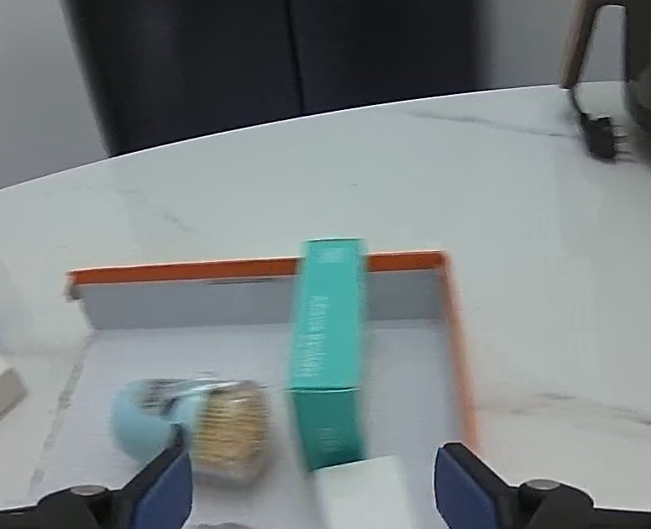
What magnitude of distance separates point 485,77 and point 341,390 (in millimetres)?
1372

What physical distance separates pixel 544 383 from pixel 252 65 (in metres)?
1.15

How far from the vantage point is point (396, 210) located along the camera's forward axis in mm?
471

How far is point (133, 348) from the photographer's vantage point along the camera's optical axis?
37.8 centimetres

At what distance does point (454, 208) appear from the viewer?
46.6 cm

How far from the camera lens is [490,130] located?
0.56 meters

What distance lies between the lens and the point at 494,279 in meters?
0.40

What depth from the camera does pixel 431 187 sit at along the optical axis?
49.1 centimetres

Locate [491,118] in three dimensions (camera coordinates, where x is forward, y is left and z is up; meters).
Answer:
(0.575, -0.158, 0.140)

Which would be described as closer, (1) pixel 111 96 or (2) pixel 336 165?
(2) pixel 336 165

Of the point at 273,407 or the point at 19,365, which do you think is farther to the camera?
the point at 19,365

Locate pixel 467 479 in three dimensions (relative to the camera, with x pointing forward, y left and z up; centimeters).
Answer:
(11.5, -2.8, -4.1)

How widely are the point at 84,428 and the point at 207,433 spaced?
10.3cm

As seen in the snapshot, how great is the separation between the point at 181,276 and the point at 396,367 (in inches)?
5.33

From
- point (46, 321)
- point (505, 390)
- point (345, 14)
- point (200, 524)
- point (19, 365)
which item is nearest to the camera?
point (200, 524)

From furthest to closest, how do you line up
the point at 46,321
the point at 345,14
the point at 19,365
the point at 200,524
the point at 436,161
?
the point at 345,14 > the point at 436,161 > the point at 46,321 > the point at 19,365 > the point at 200,524

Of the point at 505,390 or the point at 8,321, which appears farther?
the point at 8,321

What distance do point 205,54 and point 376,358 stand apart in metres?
1.10

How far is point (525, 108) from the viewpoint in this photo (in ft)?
1.94

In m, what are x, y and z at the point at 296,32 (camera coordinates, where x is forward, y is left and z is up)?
(1.298, 0.061, 0.503)

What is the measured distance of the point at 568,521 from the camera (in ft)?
0.27

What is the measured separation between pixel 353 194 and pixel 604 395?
25.4cm

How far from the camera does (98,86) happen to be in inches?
50.87
